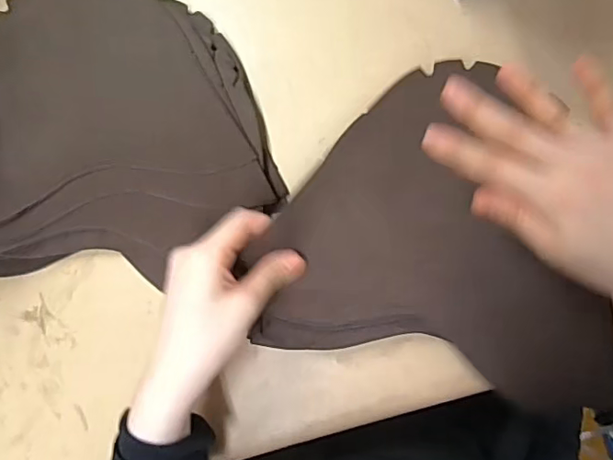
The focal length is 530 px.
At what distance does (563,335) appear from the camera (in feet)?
1.133

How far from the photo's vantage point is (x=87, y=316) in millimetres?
444

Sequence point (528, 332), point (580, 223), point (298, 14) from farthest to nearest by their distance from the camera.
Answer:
point (298, 14) → point (528, 332) → point (580, 223)

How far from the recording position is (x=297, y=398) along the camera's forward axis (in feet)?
1.346

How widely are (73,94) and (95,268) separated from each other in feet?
0.465

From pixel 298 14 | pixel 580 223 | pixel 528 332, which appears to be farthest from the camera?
pixel 298 14

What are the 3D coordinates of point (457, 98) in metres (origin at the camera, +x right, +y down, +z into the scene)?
(0.089, -0.077, 0.311)

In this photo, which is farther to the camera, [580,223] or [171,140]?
[171,140]

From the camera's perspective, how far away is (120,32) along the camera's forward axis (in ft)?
1.449

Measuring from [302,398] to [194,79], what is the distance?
0.265 m

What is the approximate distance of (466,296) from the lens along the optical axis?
36.8 centimetres

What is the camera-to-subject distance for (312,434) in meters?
0.408

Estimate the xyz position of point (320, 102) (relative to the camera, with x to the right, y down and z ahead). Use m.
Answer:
(0.012, -0.105, 0.438)

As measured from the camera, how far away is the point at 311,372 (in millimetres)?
410

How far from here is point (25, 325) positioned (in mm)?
446

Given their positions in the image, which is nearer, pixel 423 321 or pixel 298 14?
pixel 423 321

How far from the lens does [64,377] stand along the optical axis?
1.437ft

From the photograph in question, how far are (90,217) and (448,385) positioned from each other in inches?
12.26

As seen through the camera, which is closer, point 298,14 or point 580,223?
point 580,223

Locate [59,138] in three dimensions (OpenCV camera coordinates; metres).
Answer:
(-0.198, -0.073, 0.435)

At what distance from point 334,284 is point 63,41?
0.973ft

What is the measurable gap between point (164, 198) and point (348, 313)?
16.9cm
